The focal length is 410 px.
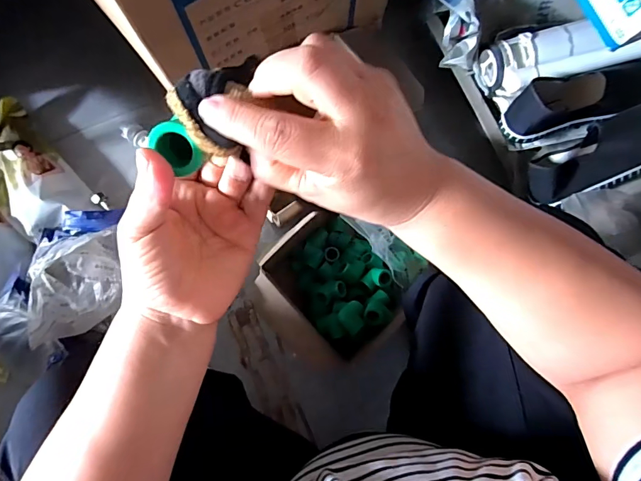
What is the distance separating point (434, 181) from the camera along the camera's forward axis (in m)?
0.24

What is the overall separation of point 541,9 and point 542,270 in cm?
72.3

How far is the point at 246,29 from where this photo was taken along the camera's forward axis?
2.032ft

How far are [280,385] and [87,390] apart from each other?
519 millimetres

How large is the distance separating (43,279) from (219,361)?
31.2 cm

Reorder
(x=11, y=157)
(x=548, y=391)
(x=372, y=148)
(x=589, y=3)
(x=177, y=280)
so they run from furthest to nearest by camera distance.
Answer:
(x=11, y=157), (x=589, y=3), (x=548, y=391), (x=177, y=280), (x=372, y=148)

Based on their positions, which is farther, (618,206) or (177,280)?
(618,206)

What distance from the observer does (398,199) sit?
0.23 metres

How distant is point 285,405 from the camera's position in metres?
0.74

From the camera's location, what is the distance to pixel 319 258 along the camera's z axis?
0.73 meters

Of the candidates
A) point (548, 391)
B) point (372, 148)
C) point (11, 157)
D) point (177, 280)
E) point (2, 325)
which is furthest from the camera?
point (11, 157)

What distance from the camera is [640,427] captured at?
238mm

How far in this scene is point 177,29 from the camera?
0.53 metres

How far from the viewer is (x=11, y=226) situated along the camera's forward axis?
737 millimetres

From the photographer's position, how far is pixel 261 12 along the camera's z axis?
0.61m

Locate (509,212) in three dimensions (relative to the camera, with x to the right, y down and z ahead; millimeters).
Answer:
(115, -17, 259)

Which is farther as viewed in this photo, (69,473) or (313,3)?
(313,3)

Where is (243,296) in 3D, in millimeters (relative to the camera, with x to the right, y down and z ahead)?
(-144, 104, 761)

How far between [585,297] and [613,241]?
1.668 feet

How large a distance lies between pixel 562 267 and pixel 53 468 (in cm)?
33.7

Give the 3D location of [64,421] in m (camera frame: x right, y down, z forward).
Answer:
(-0.168, 0.119, 0.262)

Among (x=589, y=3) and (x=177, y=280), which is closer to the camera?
(x=177, y=280)

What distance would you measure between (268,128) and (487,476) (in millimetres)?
249
